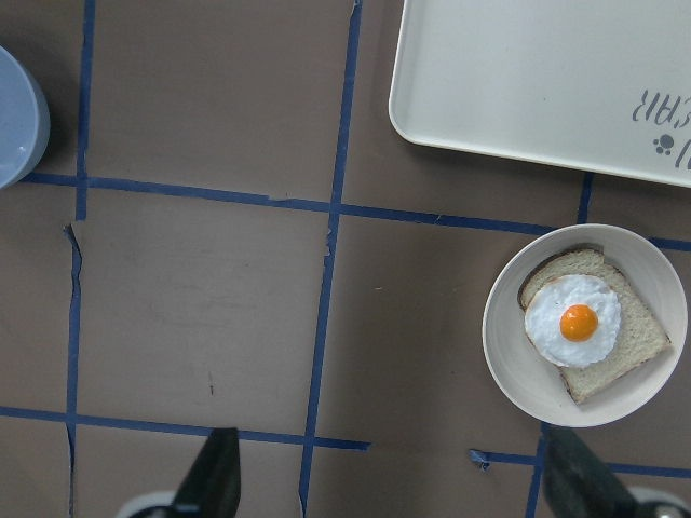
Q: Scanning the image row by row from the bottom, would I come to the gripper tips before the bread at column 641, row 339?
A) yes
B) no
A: A
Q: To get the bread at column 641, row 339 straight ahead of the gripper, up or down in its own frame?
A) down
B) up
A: A
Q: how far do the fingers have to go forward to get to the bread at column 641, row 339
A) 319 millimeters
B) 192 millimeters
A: A
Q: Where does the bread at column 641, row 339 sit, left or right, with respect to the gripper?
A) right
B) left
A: A
